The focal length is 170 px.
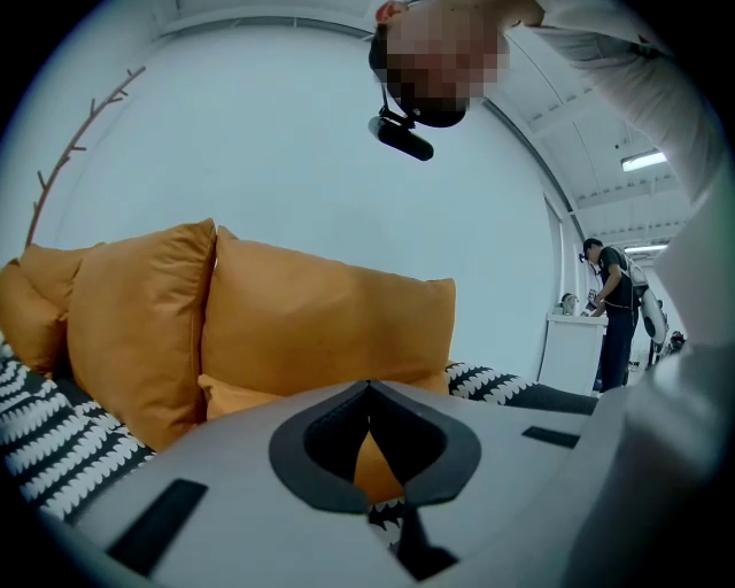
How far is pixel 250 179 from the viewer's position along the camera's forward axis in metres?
0.40

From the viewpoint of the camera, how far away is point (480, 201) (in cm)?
73.8

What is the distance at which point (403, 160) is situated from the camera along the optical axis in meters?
0.58

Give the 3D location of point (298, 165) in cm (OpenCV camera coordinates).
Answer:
(-22.0, -40.2, 44.9)

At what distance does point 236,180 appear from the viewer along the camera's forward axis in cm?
38.4

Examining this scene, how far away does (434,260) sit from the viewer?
608 mm

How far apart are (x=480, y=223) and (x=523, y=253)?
1.590 ft

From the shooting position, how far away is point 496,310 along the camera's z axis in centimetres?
74.8

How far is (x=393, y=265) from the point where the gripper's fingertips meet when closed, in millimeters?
466

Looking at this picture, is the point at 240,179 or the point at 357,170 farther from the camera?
the point at 357,170

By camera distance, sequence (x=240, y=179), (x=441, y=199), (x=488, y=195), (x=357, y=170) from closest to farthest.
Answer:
(x=240, y=179) < (x=357, y=170) < (x=441, y=199) < (x=488, y=195)

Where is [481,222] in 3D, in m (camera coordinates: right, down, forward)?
(0.556, -0.352, 0.727)

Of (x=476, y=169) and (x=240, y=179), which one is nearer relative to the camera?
(x=240, y=179)

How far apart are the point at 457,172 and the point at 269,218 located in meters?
0.85

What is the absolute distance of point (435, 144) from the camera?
65.6cm

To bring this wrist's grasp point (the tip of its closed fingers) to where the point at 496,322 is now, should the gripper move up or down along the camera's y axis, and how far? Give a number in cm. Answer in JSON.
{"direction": "down", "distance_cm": 8.9}

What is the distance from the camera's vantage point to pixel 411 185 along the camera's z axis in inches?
23.19

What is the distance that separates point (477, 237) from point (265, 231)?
33.05 inches

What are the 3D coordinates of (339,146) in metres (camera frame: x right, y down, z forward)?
(-0.101, -0.519, 0.496)

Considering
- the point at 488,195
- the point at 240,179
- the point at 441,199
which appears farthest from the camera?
the point at 488,195

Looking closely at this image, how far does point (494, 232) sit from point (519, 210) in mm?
495

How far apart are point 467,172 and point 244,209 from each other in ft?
3.31

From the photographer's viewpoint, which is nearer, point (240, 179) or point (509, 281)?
point (240, 179)

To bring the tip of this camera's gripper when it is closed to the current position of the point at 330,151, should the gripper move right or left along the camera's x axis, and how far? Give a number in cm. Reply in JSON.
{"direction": "left", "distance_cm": 13.7}

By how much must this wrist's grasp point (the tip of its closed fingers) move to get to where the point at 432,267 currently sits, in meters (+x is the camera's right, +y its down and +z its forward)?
(0.224, -0.151, 0.493)

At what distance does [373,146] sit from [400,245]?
1.340 feet

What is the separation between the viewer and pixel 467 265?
0.67 m
